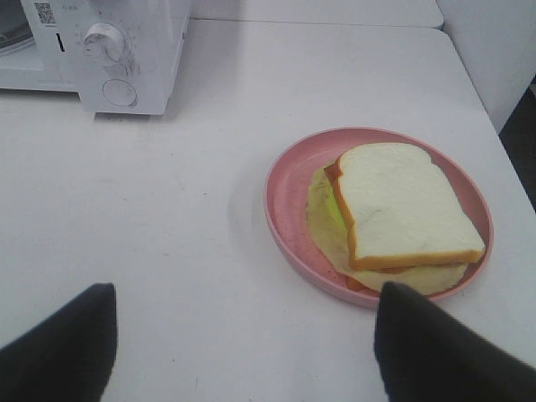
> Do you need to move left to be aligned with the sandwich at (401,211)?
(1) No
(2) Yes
1
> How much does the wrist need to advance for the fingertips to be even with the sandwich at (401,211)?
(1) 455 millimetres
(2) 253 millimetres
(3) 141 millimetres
2
